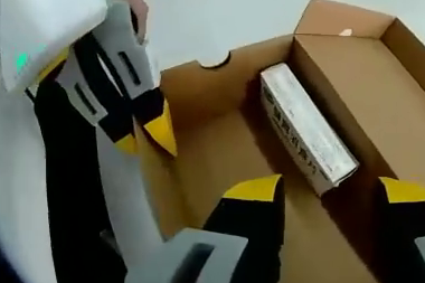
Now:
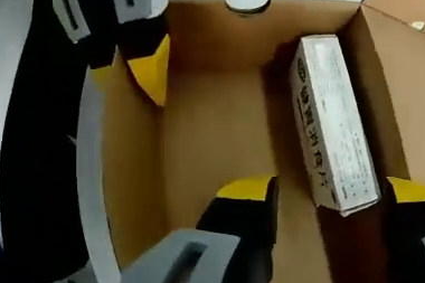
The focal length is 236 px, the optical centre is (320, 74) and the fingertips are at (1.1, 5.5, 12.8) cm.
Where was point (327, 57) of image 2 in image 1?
[283, 80]
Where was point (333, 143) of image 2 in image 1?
[309, 137]
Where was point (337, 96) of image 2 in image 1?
[300, 105]
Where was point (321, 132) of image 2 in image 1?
[297, 133]
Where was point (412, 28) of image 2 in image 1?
[342, 37]
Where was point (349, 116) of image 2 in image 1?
[314, 116]
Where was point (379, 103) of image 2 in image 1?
[333, 101]
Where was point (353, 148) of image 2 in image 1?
[324, 136]
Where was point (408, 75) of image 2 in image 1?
[347, 72]
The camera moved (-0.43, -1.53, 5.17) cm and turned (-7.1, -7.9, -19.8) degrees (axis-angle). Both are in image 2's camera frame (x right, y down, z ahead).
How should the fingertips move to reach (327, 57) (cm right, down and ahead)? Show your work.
Match in image 1: (283, 80)
Lens distortion: small
With the camera's turn undone = (283, 80) rotated by (7.1, 7.9, 19.8) degrees = (320, 44)
Parallax in y = 44 − 57 = -13 px
Pixels from centre = 44 − 74 = -30 px
Depth = (focal length × move down − pixels from centre × move ahead) / parallax = (236 × (-1.53) − (-30) × 5.17) / (-13) = (-361.08 − (-155.1)) / (-13) = -205.98 / (-13) = 15.8 cm
Right of the camera = (x − centre x) × depth / focal length = (327 − 320) × 15.8 / 236 = 0.5 cm
Down from the camera = (y − centre y) × depth / focal length = (57 − 74) × 15.8 / 236 = -1.1 cm
From the fingertips = (right, down, depth) − fingertips = (0.5, -1.1, 15.8) − (1.1, 5.5, 12.8) = (-0.6, -6.6, 3.0) cm
Would closing now pinch that exact spot? no
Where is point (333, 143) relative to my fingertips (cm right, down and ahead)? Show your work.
Match in image 1: (309, 137)
Lens distortion: small
With the camera's turn undone = (309, 137) rotated by (7.1, 7.9, 19.8) degrees = (326, 105)
Parallax in y = 105 − 143 = -38 px
Pixels from centre = 105 − 74 = 31 px
Depth = (focal length × move down − pixels from centre × move ahead) / parallax = (236 × (-1.53) − 31 × 5.17) / (-38) = (-361.08 − 160.27) / (-38) = -521.35 / (-38) = 13.7 cm
Right of the camera = (x − centre x) × depth / focal length = (333 − 320) × 13.7 / 236 = 0.8 cm
Down from the camera = (y − centre y) × depth / focal length = (143 − 74) × 13.7 / 236 = 4.0 cm
From the fingertips = (right, down, depth) − fingertips = (0.8, 4.0, 13.7) − (1.1, 5.5, 12.8) = (-0.3, -1.5, 0.9) cm
Would closing now pinch that exact spot? maybe
